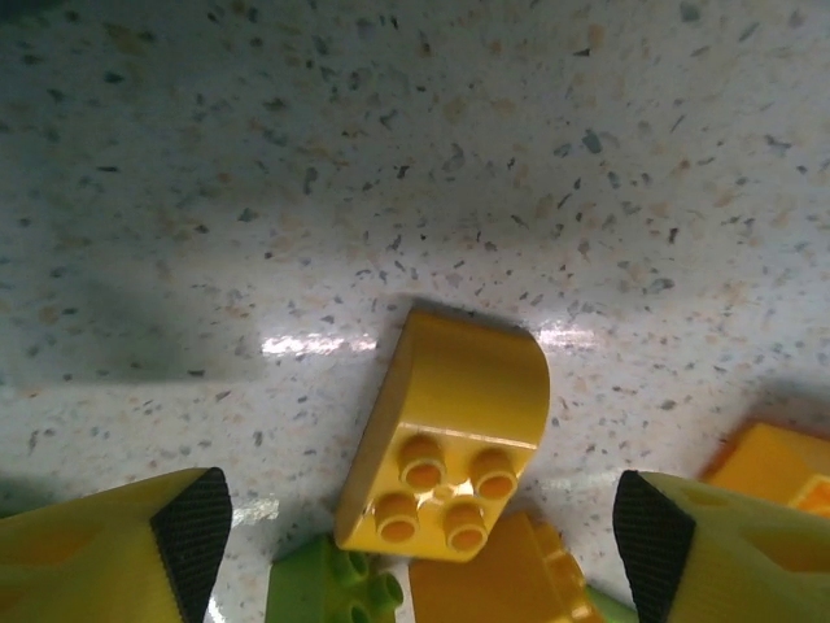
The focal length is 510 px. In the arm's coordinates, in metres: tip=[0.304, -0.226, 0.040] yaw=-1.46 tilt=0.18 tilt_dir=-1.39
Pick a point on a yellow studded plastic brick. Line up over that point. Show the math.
Yellow studded plastic brick: at (454, 431)
Where the gripper would land: (415, 468)
Offset right in the image: about 0.008 m
Offset up in the image: about 0.005 m
Image right, in the arm's axes = (cos(yaw), sin(yaw)) = (cos(-1.46), sin(-1.46)) = (0.111, -0.994)
Image up, in the arm's axes = (-sin(yaw), cos(yaw)) = (0.994, 0.111)
Move = offset right * image right + offset up * image up = 0.008 * (0.111, -0.994) + 0.005 * (0.994, 0.111) = (0.006, -0.007) m
Goal = tip + move = (0.304, -0.226) + (0.006, -0.007) = (0.310, -0.233) m
Distance to move = sqrt(0.006^2 + (-0.007)^2) = 0.009 m
Lined up already (within 0.02 m)? 0.009 < 0.02, so yes
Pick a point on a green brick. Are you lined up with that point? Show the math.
Green brick: at (324, 583)
Where the gripper would land: (415, 468)
Offset right in the image: about -0.022 m
Offset up in the image: about -0.042 m
Image right, in the arm's axes = (cos(yaw), sin(yaw)) = (cos(-1.46), sin(-1.46)) = (0.111, -0.994)
Image up, in the arm's axes = (-sin(yaw), cos(yaw)) = (0.994, 0.111)
Move = offset right * image right + offset up * image up = -0.022 * (0.111, -0.994) + (-0.042) * (0.994, 0.111) = (-0.044, 0.017) m
Goal = tip + move = (0.304, -0.226) + (-0.044, 0.017) = (0.260, -0.209) m
Distance to move = sqrt((-0.044)^2 + 0.017^2) = 0.047 m
Lined up (within 0.02 m)? 0.047 >= 0.02, so no
